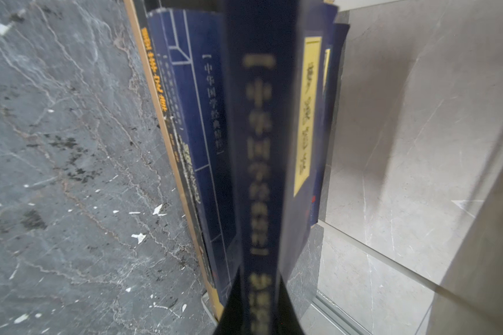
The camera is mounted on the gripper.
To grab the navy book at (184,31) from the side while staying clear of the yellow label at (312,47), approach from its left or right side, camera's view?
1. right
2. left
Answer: 2
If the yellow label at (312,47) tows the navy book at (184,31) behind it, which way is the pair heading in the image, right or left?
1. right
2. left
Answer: 1
